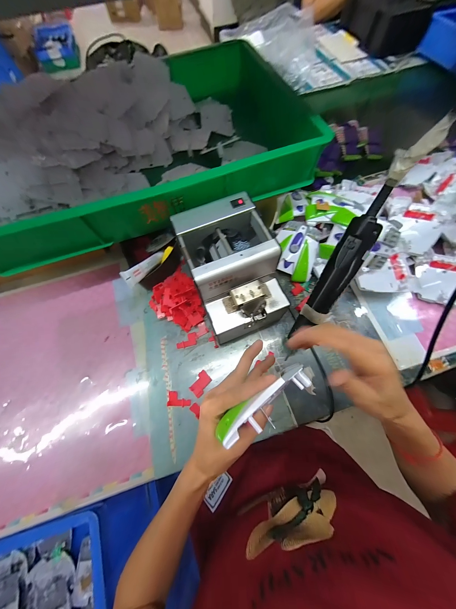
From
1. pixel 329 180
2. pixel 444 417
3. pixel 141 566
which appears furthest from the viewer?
pixel 444 417

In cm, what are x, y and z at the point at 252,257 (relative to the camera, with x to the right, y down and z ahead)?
(3.3, -6.2, 27.4)

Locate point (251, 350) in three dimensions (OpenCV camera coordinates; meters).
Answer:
(0.026, 0.050, 0.226)

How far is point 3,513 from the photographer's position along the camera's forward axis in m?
0.299

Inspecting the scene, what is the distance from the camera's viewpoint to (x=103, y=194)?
13.76 inches

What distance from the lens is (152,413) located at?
0.338 meters

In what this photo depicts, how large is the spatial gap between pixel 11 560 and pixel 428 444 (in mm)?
854

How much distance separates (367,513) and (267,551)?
0.109m

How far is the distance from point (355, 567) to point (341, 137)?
762 millimetres

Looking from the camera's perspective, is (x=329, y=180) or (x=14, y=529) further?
(x=329, y=180)

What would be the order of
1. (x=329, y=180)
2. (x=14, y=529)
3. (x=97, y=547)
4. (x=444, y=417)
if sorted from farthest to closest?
1. (x=444, y=417)
2. (x=329, y=180)
3. (x=97, y=547)
4. (x=14, y=529)

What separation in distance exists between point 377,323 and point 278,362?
0.653 feet

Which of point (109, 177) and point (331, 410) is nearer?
point (331, 410)

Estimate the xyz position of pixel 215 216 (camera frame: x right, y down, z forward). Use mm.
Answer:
(-18, -129, 301)

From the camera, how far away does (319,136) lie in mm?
310

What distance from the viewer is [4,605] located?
43.0 cm

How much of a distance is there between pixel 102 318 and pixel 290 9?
1.232m

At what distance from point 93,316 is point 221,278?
29.3 cm

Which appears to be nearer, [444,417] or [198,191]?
[198,191]

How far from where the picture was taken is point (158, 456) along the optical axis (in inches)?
12.47

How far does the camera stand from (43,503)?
30.1 centimetres

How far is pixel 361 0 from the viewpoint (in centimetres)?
68.4

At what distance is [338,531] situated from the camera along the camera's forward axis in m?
0.205
